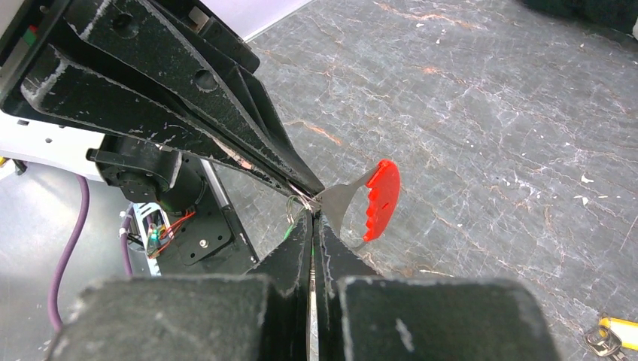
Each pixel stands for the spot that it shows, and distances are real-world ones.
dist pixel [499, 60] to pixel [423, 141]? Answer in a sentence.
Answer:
Going straight from pixel [499, 60] to pixel [423, 141] covers 16 cm.
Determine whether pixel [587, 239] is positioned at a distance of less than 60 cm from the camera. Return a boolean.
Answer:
True
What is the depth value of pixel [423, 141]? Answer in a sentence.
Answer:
The distance from the camera to pixel [423, 141] is 41 cm.
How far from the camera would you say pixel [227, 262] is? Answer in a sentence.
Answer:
Pixel [227, 262] has a depth from the camera of 40 cm.
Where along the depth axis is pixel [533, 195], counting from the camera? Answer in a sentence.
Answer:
Measured from the camera, pixel [533, 195] is 35 cm away.
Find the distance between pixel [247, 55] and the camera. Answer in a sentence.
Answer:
The picture puts pixel [247, 55] at a depth of 18 cm.
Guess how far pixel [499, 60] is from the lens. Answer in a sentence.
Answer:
As far as I can tell, pixel [499, 60] is 44 cm from the camera.
